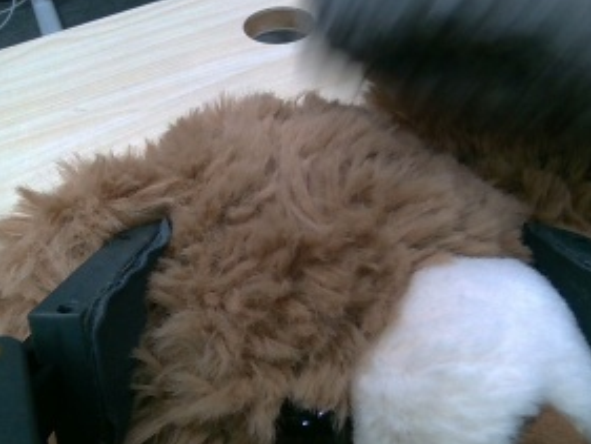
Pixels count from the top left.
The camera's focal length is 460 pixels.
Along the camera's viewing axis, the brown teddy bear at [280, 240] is 8.3 centimeters out.
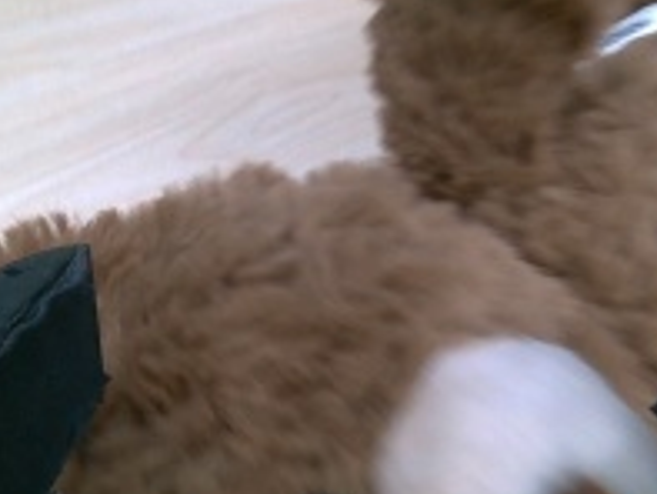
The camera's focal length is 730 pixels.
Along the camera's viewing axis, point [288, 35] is 27.6 centimeters out.
